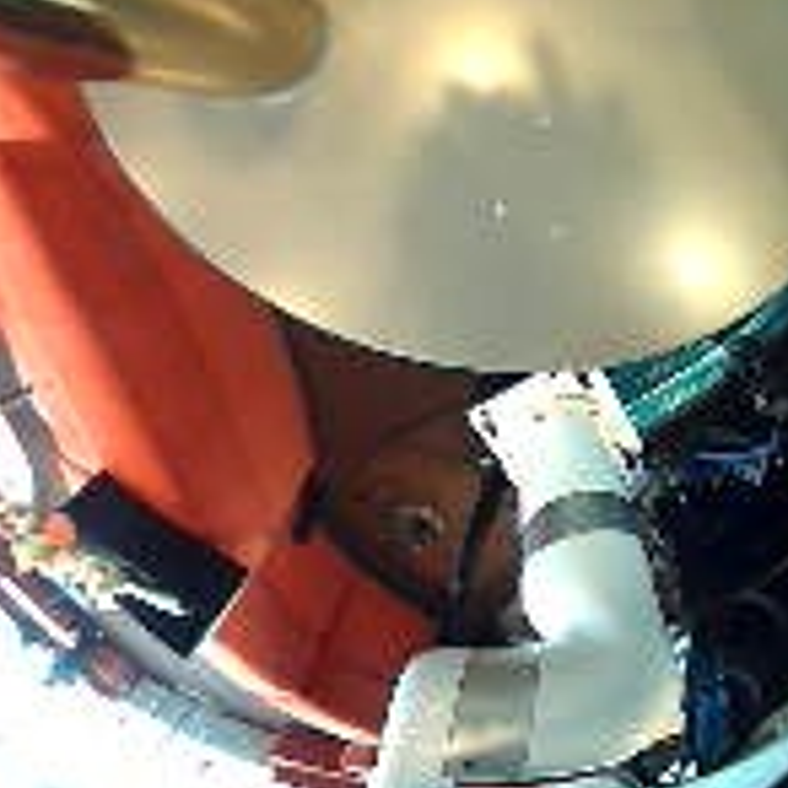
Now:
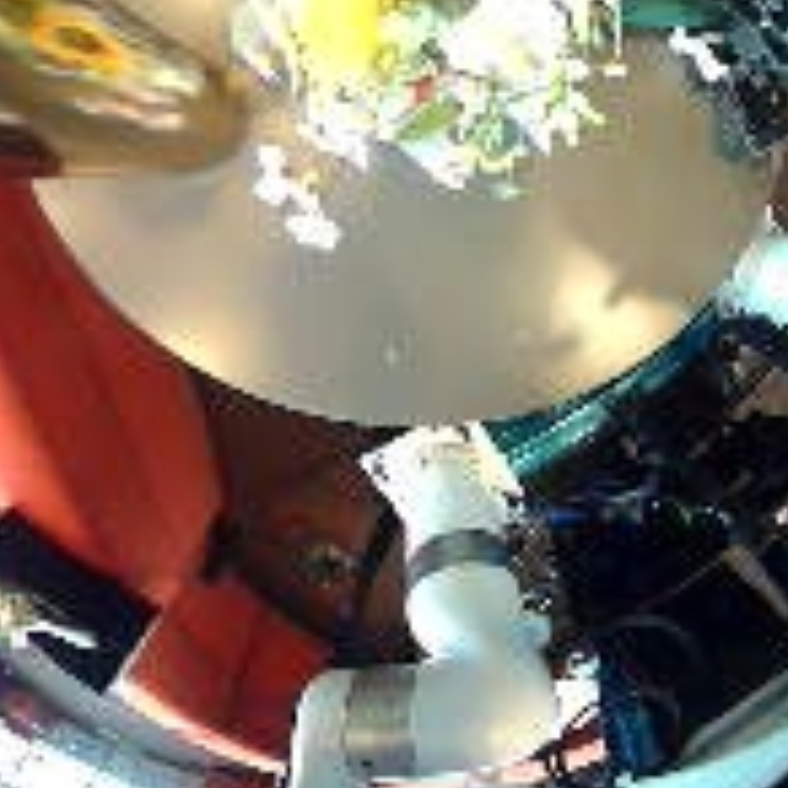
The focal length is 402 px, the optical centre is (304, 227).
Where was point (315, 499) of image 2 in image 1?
[405, 456]
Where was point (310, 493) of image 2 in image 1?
[399, 451]
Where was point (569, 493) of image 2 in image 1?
[691, 450]
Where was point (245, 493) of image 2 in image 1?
[335, 451]
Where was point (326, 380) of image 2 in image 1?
[423, 318]
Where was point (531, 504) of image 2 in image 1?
[650, 462]
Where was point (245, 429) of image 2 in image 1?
[336, 385]
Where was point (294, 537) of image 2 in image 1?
[382, 495]
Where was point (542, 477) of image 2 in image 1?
[663, 432]
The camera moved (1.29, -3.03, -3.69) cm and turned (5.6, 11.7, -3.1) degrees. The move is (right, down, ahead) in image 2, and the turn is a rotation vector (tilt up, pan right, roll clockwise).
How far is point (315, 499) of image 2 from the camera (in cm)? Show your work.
Same point in image 1: (405, 456)
Lens distortion: too large to triangulate
Estimated depth ~ 119.7 cm
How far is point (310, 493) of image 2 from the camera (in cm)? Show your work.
Same point in image 1: (399, 451)
Lens distortion: too large to triangulate
Estimated depth ~ 119.7 cm
